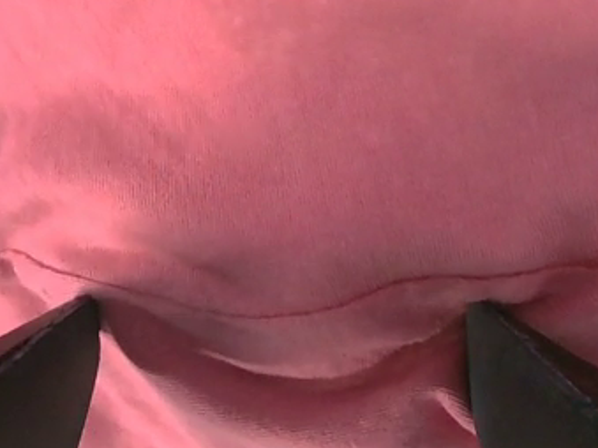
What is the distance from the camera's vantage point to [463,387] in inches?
5.68

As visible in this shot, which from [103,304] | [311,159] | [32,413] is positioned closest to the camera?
[32,413]

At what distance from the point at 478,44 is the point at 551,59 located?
1.2cm

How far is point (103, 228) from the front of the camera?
151mm

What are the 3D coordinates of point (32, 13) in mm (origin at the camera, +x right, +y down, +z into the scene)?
(-56, -44, 146)

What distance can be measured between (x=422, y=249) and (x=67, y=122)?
8.0 cm

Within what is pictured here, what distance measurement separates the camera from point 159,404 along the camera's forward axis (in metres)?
0.170

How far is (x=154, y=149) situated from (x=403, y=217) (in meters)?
0.053

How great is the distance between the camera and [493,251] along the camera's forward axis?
0.130 m

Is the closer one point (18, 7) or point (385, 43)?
point (385, 43)

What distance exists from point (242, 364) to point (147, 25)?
7.6 cm

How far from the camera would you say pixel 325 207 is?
13.7cm

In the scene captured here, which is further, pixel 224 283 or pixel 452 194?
pixel 224 283

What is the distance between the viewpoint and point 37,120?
5.97 inches

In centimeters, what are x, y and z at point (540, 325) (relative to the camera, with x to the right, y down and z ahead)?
(4.7, 2.0, 13.3)

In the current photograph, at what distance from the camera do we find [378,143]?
131 millimetres

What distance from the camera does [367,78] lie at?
0.128 m

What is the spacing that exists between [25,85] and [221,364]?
7.6cm

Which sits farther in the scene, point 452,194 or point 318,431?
point 318,431

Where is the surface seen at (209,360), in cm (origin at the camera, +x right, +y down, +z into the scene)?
(-2.1, 3.2, 16.0)

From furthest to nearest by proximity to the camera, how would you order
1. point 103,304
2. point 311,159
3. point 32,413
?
point 103,304 → point 311,159 → point 32,413

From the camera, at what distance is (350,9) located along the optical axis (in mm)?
124
